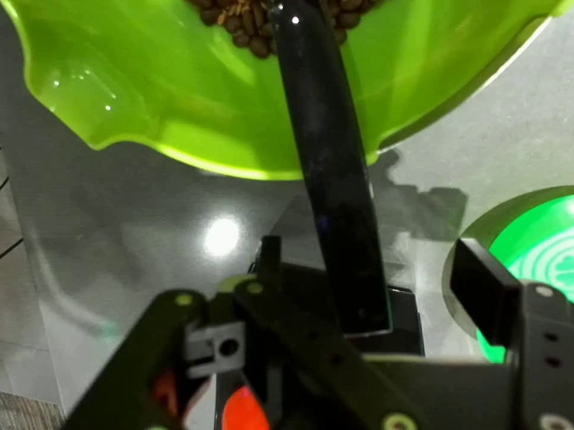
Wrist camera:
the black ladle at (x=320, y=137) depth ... 5.4 in
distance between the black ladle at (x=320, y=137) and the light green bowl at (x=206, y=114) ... 2.6 in
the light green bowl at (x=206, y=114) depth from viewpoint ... 7.2 in
